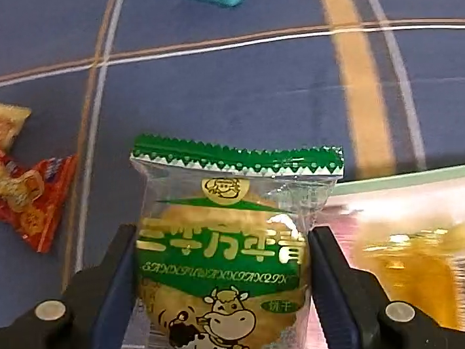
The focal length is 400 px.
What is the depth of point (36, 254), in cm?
25.9
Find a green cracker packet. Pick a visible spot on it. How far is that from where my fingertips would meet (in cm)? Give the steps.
Where the fingertips would meet: pixel (222, 237), depth ≈ 12.9 cm
Green cracker packet: pixel (225, 217), depth ≈ 10.4 cm
Ahead = object depth - fingertip depth = 10.4 - 12.9 = -2.5 cm
Right of the fingertips ≈ 0.0 cm
Down from the fingertips ≈ -1.3 cm
Distance = sqrt(ahead^2 + right^2 + down^2) = sqrt((-2.5)^2 + 0.0^2 + (-1.3)^2) = 2.8 cm
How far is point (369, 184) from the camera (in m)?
0.22
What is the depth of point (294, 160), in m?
0.11
